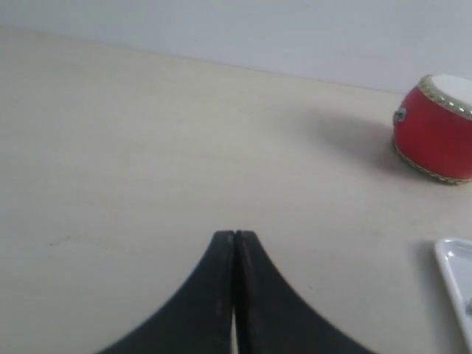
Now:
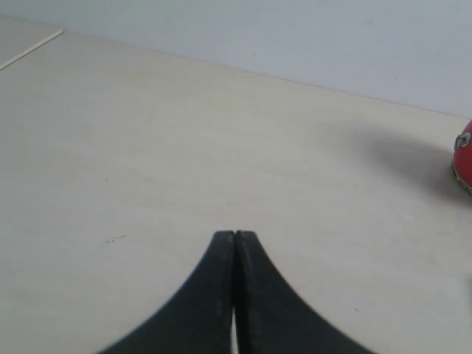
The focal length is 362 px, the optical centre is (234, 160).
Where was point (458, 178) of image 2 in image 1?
[398, 152]
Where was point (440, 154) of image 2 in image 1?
[380, 130]
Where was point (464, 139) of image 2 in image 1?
[400, 114]
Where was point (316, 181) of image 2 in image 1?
[266, 168]
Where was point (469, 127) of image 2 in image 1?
[405, 103]
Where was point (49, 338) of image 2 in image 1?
out of view
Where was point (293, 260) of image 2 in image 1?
hidden
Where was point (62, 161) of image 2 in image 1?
out of view
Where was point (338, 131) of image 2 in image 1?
[284, 116]
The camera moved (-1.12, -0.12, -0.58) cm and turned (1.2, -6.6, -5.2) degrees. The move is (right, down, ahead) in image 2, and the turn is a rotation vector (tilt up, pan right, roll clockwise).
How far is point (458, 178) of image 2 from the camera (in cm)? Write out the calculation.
Match in image 1: (398, 152)
Lens distortion: small
With the camera's turn undone = (398, 152) rotated by (-1.2, 6.6, 5.2) degrees = (451, 177)
Shift in x = 451 - 458 = -7 px, too small to triangulate
Estimated depth ≈ 48.2 cm
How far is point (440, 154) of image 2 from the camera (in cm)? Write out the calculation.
Match in image 1: (380, 130)
Lens distortion: small
With the camera's turn undone = (380, 130) rotated by (-1.2, 6.6, 5.2) degrees = (433, 152)
Shift in x = 433 - 440 = -7 px, too small to triangulate
Estimated depth ≈ 53.6 cm
